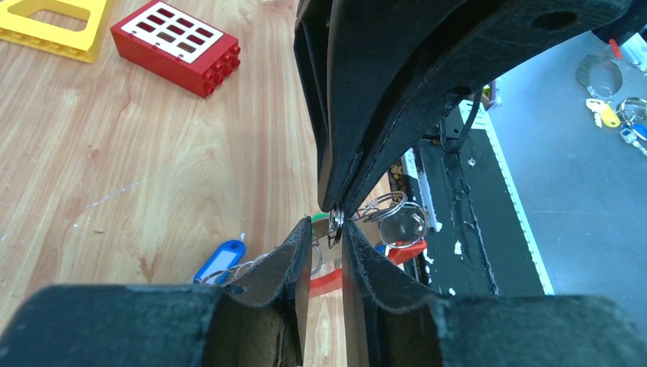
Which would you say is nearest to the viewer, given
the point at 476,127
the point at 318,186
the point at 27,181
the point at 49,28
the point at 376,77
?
the point at 376,77

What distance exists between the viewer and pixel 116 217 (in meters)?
0.254

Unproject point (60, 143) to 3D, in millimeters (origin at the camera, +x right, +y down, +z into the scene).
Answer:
(-215, -32, 273)

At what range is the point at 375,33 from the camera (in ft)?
0.229

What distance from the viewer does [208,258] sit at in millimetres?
254

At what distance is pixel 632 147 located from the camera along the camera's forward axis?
0.452m

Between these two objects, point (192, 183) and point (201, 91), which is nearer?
point (192, 183)

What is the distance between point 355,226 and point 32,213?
249mm

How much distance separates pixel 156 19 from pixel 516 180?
16.24 inches

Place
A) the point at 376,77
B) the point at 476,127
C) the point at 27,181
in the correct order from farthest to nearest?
the point at 476,127 > the point at 27,181 > the point at 376,77

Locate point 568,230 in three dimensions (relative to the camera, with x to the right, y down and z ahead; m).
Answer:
(0.264, 0.051, 0.348)

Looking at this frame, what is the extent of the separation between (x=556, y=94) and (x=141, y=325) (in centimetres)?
58.8

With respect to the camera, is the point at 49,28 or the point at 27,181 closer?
the point at 27,181

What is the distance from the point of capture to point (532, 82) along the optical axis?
477 mm

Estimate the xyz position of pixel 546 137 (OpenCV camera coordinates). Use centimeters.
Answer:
(29.0, -5.9, 42.0)

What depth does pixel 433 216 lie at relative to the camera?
0.322 m

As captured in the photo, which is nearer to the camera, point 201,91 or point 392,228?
point 392,228

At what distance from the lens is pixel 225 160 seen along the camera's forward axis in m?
0.300

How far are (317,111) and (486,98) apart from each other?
36.8 cm

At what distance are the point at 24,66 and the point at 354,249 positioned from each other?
0.363m

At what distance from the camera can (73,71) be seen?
31.1 centimetres

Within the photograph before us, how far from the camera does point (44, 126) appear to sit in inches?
10.92

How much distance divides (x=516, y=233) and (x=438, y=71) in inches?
12.08
